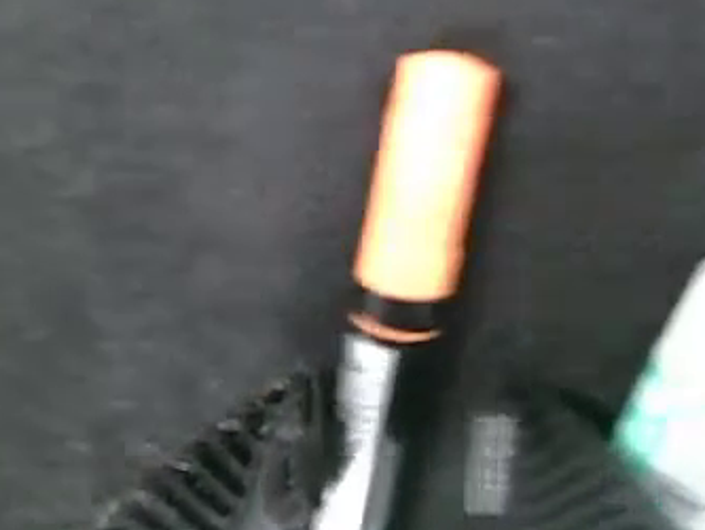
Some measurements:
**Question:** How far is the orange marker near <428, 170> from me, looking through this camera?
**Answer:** Measured from the camera, the orange marker near <428, 170> is 10.3 centimeters away.

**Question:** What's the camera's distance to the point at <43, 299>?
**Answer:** The camera sees the point at <43, 299> at a depth of 11.9 centimeters.

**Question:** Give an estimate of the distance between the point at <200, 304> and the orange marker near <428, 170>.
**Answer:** distance from the point at <200, 304> to the orange marker near <428, 170> is roughly 3.3 centimeters

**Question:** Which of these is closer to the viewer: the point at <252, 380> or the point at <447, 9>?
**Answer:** Between the point at <252, 380> and the point at <447, 9>, the one closer to the camera is the point at <447, 9>.

